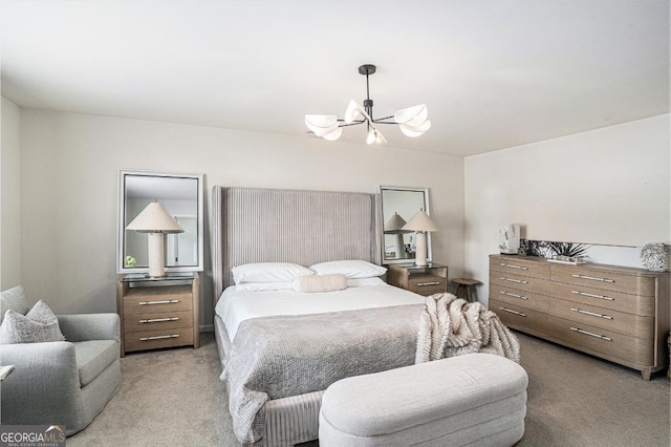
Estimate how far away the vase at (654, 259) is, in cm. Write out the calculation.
Opposite edges: (654, 242), (654, 271)
Actual span ≈ 25.8 cm
Span in the image = 271 - 242 = 29 px
Focal length ≈ 340 px
Depth = focal length · actual span / span in the image = 340 · 25.8 / 29 = 302.5 cm
